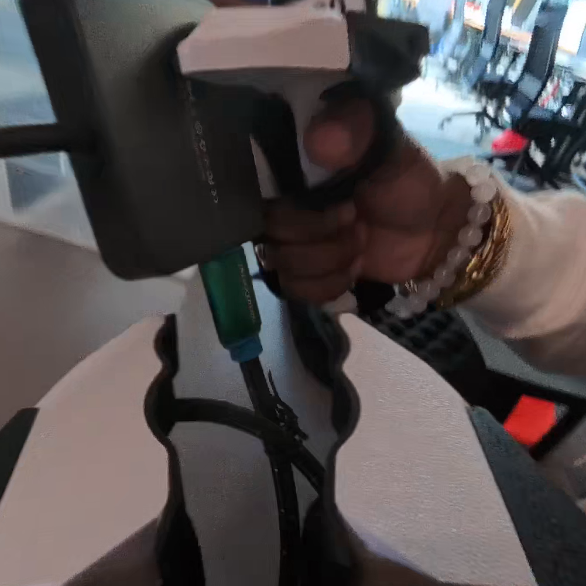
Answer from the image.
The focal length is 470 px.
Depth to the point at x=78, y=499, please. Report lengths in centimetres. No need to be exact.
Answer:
7 cm
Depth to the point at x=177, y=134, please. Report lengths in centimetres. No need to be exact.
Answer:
11 cm
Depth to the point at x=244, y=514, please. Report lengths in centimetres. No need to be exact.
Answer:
19 cm
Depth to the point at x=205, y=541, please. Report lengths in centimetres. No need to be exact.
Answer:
18 cm
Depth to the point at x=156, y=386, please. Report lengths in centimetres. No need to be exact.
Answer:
9 cm
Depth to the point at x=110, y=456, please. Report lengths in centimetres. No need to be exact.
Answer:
8 cm
